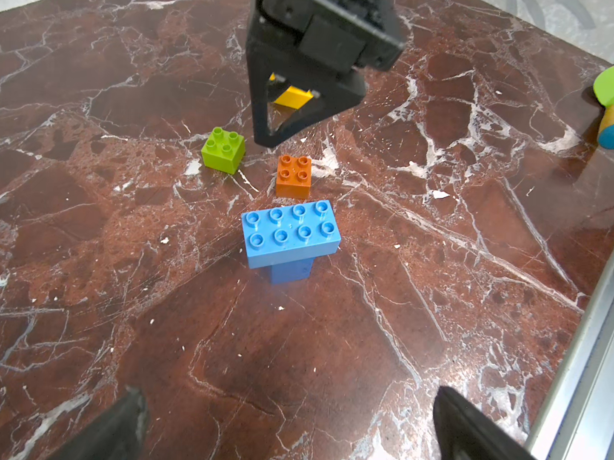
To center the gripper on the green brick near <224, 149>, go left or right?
Left
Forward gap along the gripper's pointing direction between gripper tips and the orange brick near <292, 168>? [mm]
205 millimeters
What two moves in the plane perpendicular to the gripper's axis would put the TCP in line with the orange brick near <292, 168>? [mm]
2 millimeters to the right, 23 millimeters up
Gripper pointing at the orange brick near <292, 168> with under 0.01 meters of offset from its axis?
No
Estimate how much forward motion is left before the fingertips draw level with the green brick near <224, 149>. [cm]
21.5 centimeters
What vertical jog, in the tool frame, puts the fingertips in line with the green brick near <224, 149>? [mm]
38 millimeters up
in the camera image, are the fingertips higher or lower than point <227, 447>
Higher
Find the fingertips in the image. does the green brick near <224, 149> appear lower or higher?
Higher
